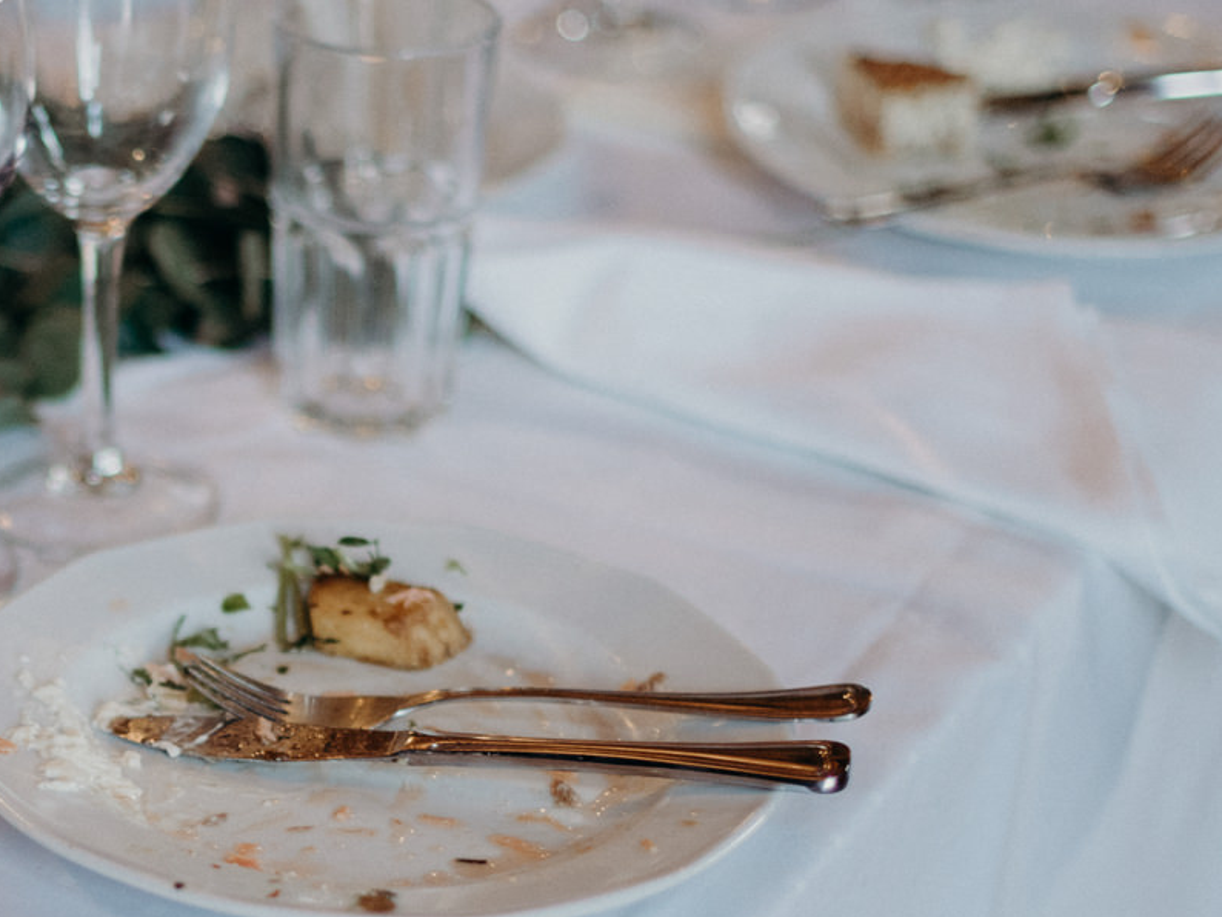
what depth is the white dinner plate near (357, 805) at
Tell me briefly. 43.0 inches.
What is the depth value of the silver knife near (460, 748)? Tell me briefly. About 42.6 inches.
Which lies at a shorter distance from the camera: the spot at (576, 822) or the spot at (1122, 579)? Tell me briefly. The spot at (576, 822) is nearer.
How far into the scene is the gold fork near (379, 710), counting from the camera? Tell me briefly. I'd estimate 44.0 inches.
